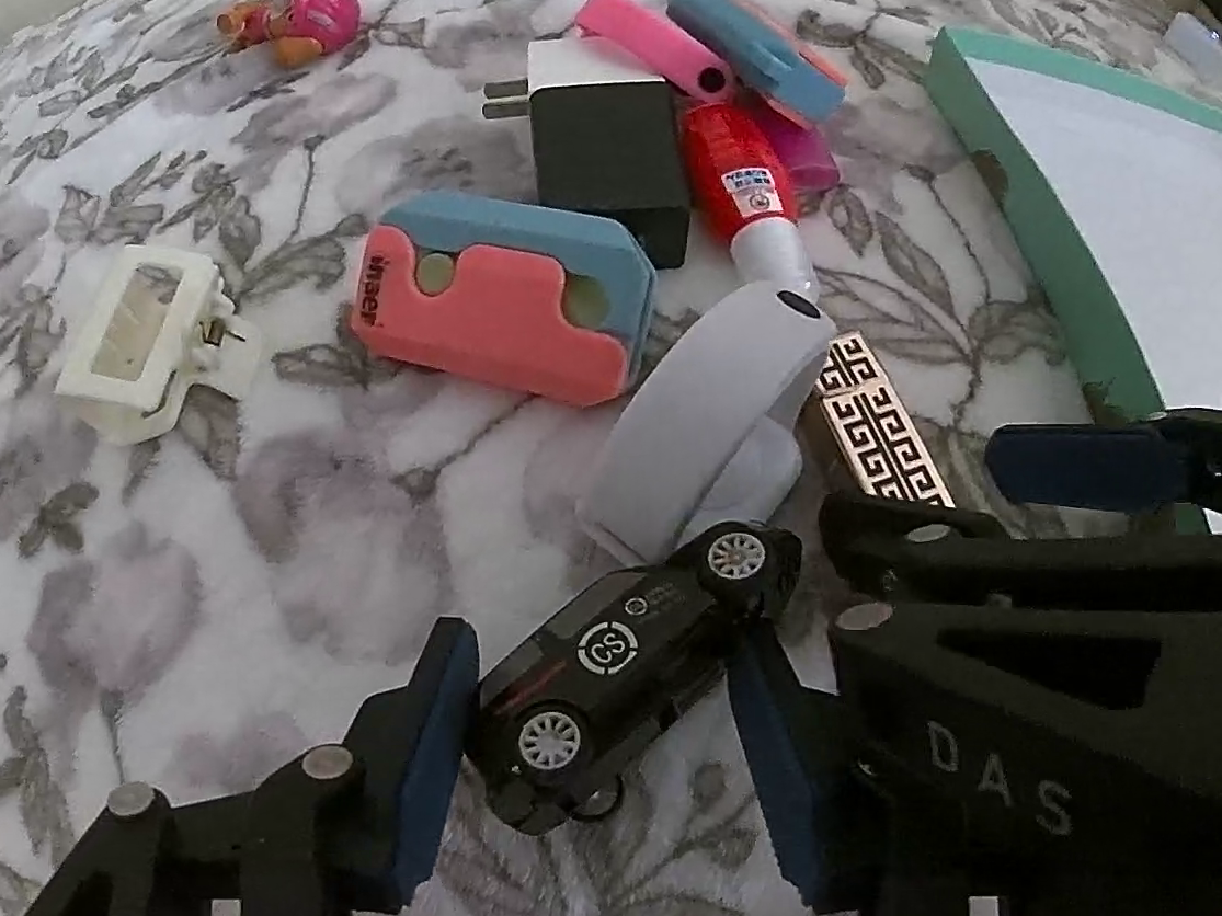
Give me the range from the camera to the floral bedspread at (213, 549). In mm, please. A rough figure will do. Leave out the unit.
146
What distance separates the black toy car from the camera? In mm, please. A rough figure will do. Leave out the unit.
106
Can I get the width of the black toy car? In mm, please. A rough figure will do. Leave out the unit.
28
